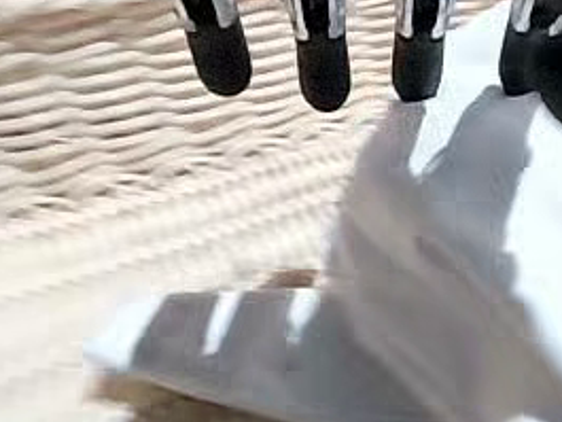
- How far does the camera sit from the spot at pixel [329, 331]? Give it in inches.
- 7.7 inches
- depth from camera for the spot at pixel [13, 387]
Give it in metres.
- 0.194 metres
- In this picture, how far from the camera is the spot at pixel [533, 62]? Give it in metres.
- 0.066 metres
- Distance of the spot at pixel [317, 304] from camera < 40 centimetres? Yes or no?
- yes
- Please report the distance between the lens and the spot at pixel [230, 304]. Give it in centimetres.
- 20.9 centimetres
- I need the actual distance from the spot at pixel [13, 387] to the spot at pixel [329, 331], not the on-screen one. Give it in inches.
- 3.6 inches
